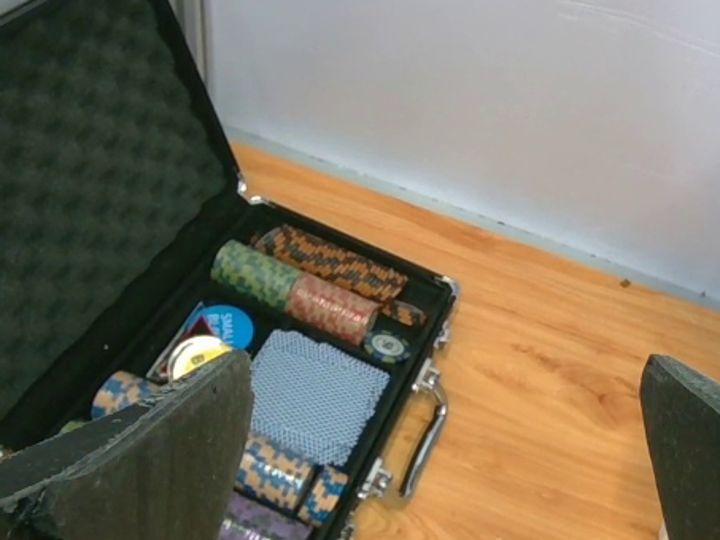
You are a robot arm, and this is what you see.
Please compute the straight-line distance between the surface at [62, 210] and the surface at [196, 440]. I need it in meters. 0.416
what is distance of the surface at [228, 440] to the camera
I need it in meters. 0.137
distance camera the surface at [78, 280]
I need it in meters. 0.508
Between the surface at [162, 91] and the surface at [228, 440], how far is it (meters)? 0.469
In three-dimensional space, how far apart are the surface at [204, 10] and the surface at [143, 383] (meters)? 0.367
How far away from the viewer does the surface at [162, 91] sit (meters)? 0.556
